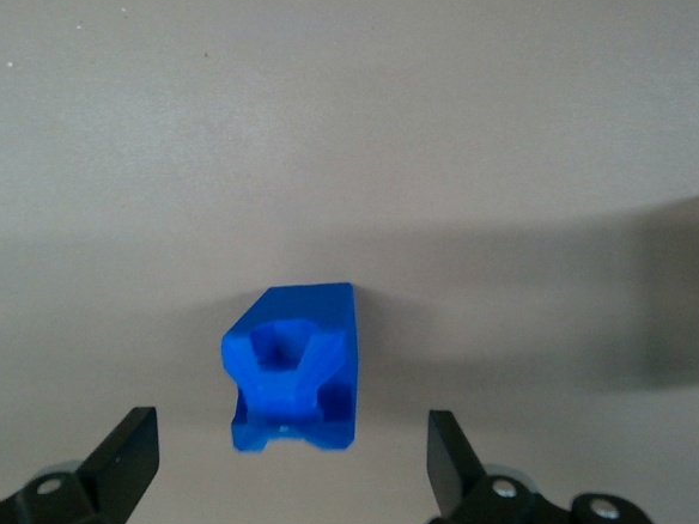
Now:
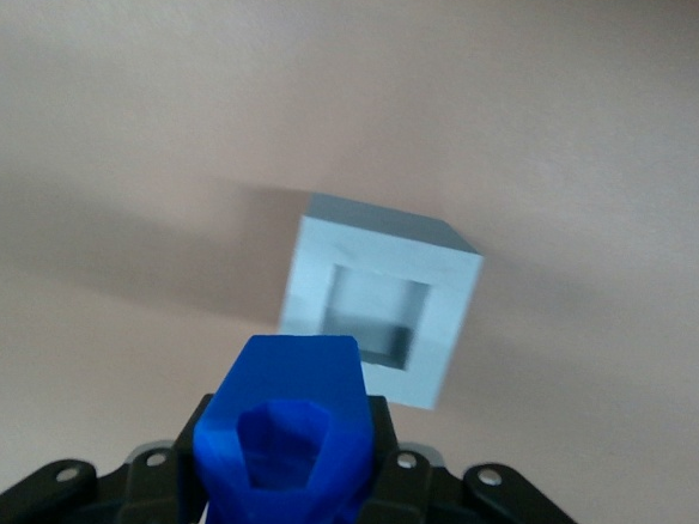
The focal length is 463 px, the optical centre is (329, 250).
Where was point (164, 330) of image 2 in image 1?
[579, 435]
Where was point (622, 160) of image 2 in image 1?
out of view
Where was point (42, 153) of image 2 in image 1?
[383, 266]
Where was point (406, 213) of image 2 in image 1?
out of view
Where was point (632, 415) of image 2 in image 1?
out of view
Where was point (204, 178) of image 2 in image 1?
[584, 226]
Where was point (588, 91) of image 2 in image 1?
out of view
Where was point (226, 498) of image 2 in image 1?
on the gripper
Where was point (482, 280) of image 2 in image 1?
out of view
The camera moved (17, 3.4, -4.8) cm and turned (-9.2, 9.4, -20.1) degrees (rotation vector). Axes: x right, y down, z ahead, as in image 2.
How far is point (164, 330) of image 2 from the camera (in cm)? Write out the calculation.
In image 1: (579, 435)
Lens distortion: small
Without the rotation = (579, 435) rotated by (9.2, -9.4, 20.1) degrees = (422, 399)
Shift in x = 422 - 164 = 258 px
Pixels from centre = 422 - 329 = 93 px
Depth = (focal length * move right - pixels from centre * move ahead) / shift = (463 * 17 - 93 * (-4.8)) / 258 = (7871 - (-446.4)) / 258 = 8317.4 / 258 = 32.2 cm
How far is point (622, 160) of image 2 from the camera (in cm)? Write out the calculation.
In image 1: out of view, so can't triangulate
Depth by eye: about 29.1 cm
